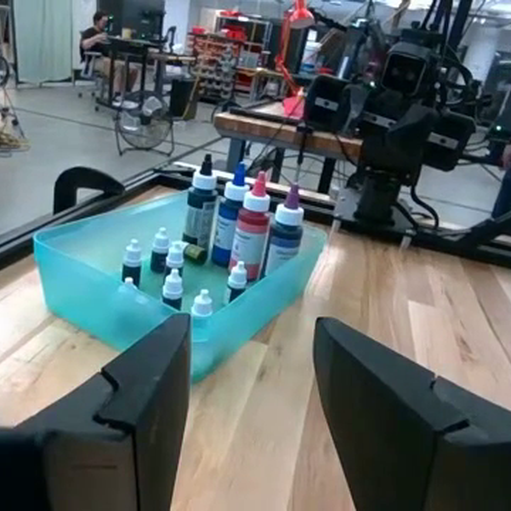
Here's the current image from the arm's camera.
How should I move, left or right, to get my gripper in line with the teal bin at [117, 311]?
left
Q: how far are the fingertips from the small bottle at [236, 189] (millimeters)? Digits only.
432
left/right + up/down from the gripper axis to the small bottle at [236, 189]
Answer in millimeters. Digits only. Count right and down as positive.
[8, 49]
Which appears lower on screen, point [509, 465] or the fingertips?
point [509, 465]
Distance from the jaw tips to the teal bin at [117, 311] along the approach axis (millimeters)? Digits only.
228
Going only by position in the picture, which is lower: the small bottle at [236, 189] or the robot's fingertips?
the robot's fingertips
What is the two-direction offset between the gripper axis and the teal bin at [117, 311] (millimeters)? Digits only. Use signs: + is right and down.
[-91, 106]
